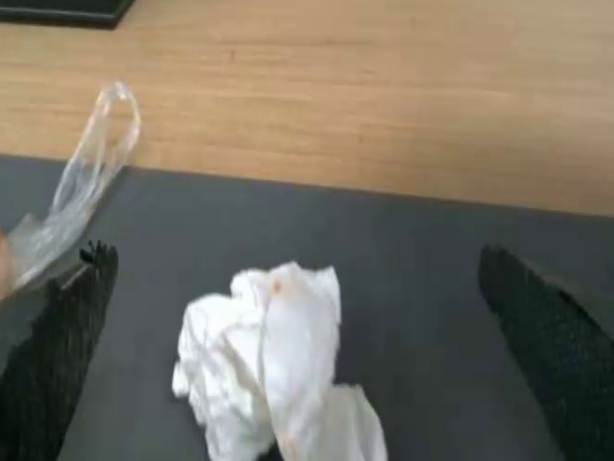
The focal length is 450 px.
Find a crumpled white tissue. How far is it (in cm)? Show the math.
Location: (285, 392)
Edge pixels: (205, 443), (365, 395)
Size in the image = sqrt((365 - 205)**2 + (443 - 395)**2) = 167 px
Actual size ~ 4.8 cm
Depth = focal length * actual size / size in the image = 450 * 4.8 / 167 = 12.9 cm
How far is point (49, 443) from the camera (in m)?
0.088
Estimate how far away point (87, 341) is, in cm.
10.5
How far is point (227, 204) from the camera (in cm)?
21.2
